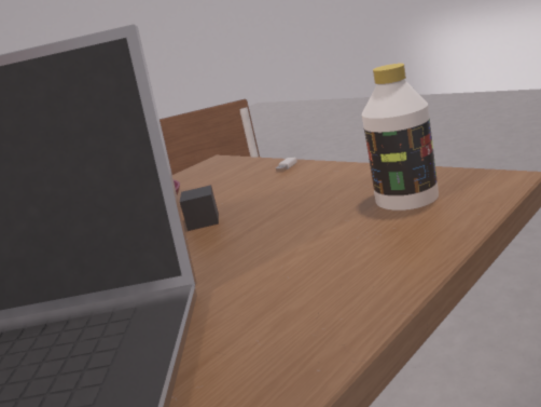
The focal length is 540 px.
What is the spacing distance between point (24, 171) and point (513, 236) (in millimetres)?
431

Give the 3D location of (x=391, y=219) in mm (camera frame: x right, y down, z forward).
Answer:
(116, 15, 521)

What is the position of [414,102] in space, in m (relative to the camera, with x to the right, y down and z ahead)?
(0.135, -0.095, 0.507)

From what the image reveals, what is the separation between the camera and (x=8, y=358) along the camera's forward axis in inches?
15.93

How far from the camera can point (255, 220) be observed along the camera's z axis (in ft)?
1.942

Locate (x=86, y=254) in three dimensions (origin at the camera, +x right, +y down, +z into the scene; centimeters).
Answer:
(-15.5, 4.3, 45.6)

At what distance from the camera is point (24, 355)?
0.405 meters

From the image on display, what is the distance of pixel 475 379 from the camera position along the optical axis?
1621mm

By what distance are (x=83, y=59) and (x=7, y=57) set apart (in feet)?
0.207

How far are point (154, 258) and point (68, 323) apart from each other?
0.277 feet

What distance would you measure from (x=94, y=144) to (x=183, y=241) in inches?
4.25

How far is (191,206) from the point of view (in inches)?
23.46

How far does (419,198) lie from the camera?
20.90 inches

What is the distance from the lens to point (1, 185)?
1.474 feet

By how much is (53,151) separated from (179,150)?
1.548 metres

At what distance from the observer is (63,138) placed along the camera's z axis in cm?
44.1

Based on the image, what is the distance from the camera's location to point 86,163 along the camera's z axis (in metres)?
0.443
